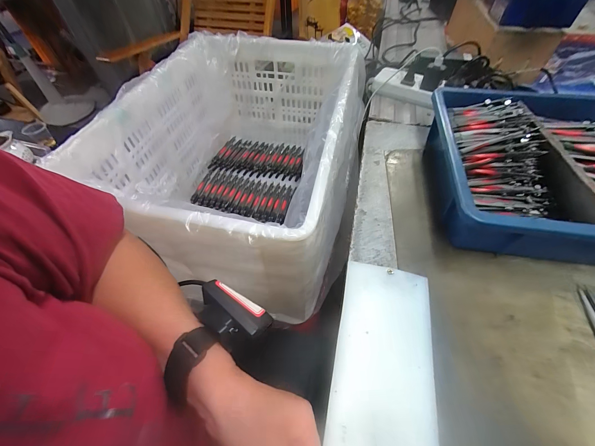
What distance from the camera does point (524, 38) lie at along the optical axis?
0.553 m

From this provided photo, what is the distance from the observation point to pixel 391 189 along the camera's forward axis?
1.373ft

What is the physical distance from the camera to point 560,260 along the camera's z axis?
33.7 cm

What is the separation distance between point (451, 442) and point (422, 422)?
0.026 metres

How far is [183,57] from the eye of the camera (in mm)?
523

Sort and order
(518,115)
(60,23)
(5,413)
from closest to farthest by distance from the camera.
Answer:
(5,413) → (518,115) → (60,23)

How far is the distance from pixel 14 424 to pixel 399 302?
30.2 centimetres

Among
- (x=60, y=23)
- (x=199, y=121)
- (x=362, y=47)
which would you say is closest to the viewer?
(x=199, y=121)

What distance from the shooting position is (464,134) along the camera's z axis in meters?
0.409

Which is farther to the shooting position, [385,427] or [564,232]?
[564,232]

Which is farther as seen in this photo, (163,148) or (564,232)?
(163,148)

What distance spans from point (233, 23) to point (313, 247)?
1.420 meters

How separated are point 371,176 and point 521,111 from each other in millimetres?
226

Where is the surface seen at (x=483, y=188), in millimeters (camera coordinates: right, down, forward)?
(263, -48, 387)

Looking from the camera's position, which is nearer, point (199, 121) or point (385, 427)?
point (385, 427)

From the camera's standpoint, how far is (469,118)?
42.3cm

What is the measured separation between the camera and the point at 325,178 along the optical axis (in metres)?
0.308

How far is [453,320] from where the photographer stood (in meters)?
0.299

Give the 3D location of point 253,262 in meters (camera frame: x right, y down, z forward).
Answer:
(-0.051, 0.046, 0.318)

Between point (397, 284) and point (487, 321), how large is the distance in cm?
9.9

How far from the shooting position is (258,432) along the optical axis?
0.638ft

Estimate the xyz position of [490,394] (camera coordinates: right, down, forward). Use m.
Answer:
(0.182, 0.162, 0.259)

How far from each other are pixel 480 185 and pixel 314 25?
0.817 metres
